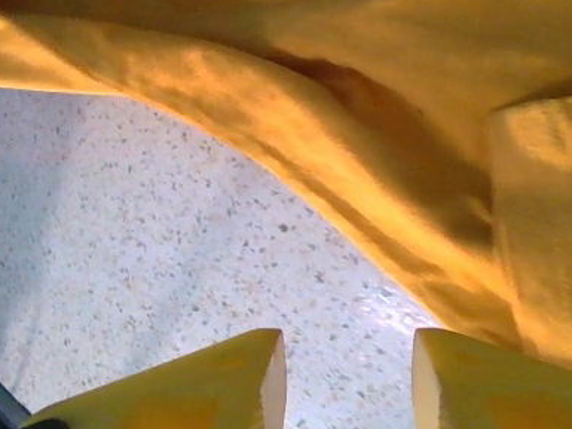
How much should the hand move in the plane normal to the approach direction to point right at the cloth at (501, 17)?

right: 0.044 m, up: 0.032 m

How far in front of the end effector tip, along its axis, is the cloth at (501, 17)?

0.095 m

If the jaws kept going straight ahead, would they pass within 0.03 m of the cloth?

no

